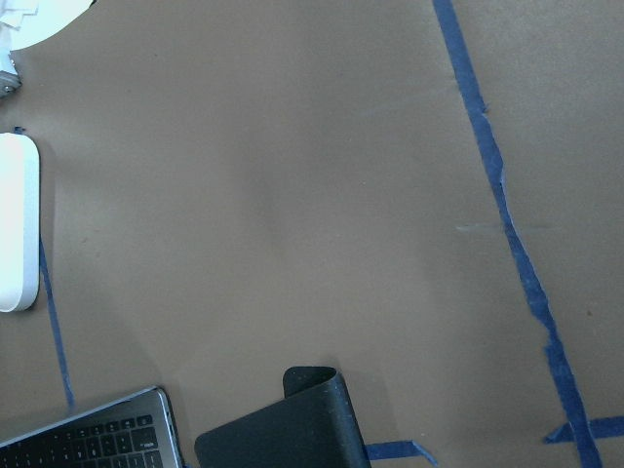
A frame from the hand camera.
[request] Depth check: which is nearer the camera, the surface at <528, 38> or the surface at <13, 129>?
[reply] The surface at <528, 38>.
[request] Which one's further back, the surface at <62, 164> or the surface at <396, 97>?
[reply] The surface at <62, 164>.
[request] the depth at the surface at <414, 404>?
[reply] 10.7 in.
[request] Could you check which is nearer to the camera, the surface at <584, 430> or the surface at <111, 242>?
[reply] The surface at <584, 430>.
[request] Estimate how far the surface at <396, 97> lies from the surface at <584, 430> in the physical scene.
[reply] 8.3 in.
